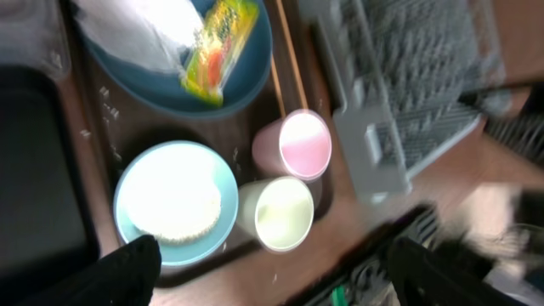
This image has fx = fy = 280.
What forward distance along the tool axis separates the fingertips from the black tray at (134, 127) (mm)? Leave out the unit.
205
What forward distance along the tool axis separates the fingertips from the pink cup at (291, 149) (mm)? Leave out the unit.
260
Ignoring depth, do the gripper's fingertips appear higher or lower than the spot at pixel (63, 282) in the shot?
higher
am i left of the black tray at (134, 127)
no
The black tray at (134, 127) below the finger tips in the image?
no
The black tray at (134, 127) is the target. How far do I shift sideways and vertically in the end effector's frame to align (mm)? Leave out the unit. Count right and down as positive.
-149, 32
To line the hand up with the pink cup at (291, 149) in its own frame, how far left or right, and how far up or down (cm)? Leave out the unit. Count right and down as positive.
2.4, 8.3
